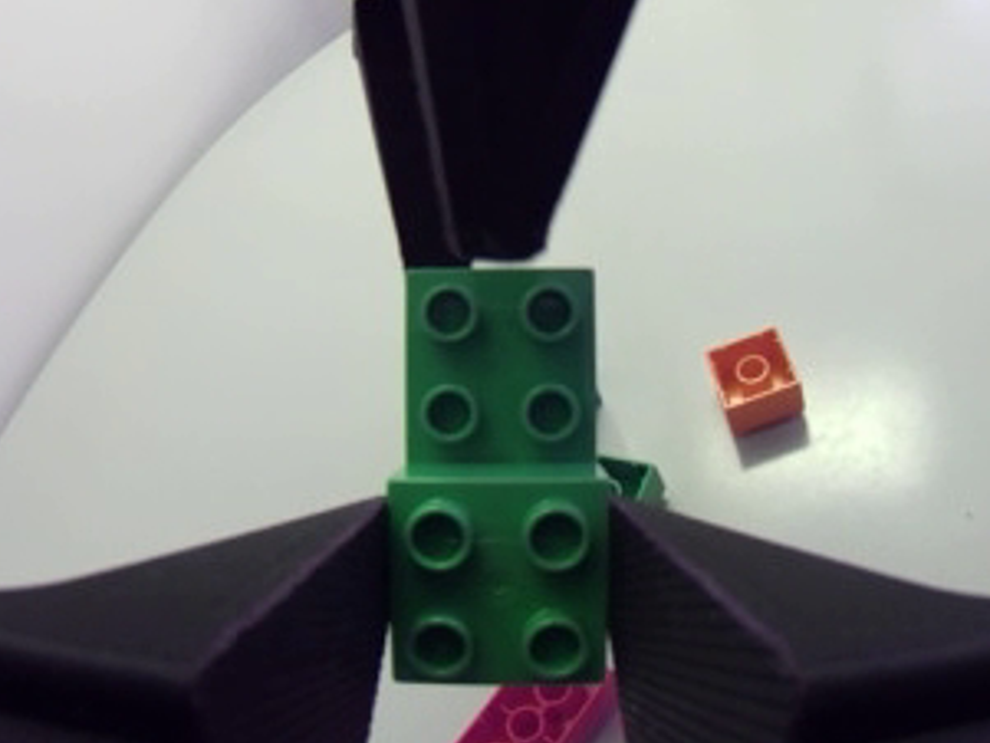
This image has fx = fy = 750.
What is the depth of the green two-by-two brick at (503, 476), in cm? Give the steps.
Physical size ≈ 3.0 cm
Opposite edges: (396, 476), (603, 476)
Size in the image = 603 - 396 = 207 px
Depth = focal length · physical size / size in the image = 750 · 3.0 / 207 = 10.9 cm
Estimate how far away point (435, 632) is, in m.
0.102
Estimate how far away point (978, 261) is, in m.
0.282
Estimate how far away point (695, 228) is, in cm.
37.5
